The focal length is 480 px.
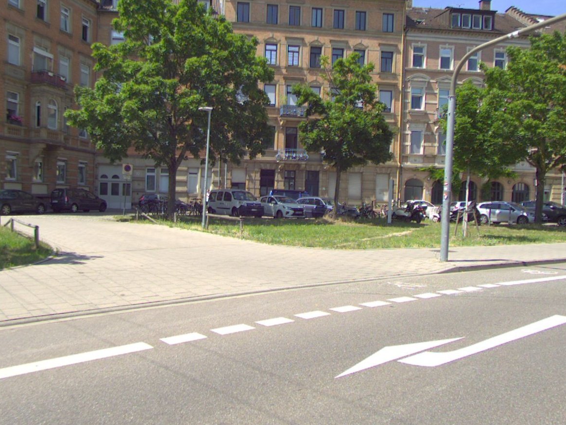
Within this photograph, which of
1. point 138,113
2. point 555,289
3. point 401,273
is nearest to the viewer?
point 555,289

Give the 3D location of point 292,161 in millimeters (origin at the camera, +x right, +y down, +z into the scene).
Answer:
(752, -4209, 41685)

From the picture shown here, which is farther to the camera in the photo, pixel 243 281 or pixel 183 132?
pixel 183 132

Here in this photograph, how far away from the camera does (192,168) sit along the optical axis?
4017cm

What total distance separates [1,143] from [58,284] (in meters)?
26.4

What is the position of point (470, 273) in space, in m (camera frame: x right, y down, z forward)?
(4.22, 1.34, 11.54)

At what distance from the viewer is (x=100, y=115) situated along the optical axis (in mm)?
20993

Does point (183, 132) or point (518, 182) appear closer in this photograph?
point (183, 132)

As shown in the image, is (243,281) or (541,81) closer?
(243,281)

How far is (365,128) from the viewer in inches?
958

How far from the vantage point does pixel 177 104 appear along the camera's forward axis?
2103 cm

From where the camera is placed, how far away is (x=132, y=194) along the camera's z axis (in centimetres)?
3900

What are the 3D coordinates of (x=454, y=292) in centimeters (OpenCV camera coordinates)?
(296, 135, 883)

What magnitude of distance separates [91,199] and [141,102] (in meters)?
14.5

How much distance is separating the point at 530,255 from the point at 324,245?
6246mm

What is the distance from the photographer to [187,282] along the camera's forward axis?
840 centimetres

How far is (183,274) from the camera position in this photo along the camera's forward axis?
9.00m

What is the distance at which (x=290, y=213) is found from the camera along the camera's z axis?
28.2m

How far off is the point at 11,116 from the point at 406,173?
105 ft

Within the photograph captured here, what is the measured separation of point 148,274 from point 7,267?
2676 millimetres

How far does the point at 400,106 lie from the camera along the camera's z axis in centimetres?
4361

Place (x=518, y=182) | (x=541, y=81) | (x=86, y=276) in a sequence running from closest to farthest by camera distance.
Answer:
(x=86, y=276) → (x=541, y=81) → (x=518, y=182)

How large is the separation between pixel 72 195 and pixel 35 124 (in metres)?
5.70
